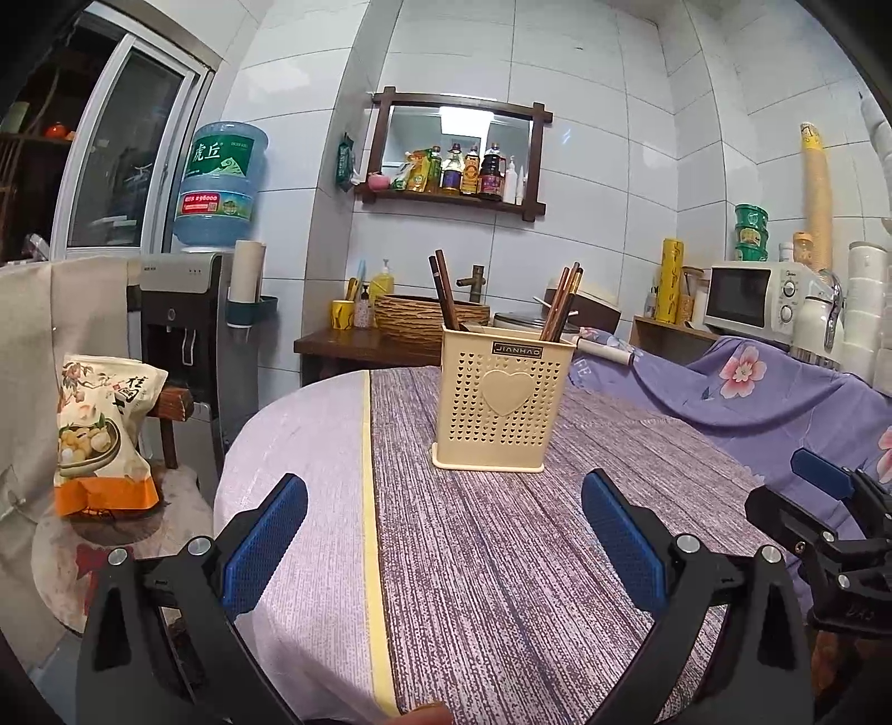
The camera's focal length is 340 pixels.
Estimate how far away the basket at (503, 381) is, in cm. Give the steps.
Actual size ~ 13.1 cm
Edges: (439, 395), (558, 406)
Apparent size = sqrt((558 - 439)**2 + (406 - 395)**2) = 120 px
Depth = focal length * actual size / apparent size = 340 * 13.1 / 120 = 37.1 cm
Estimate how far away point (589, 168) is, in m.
1.216
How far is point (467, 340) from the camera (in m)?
0.336
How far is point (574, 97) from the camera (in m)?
1.115
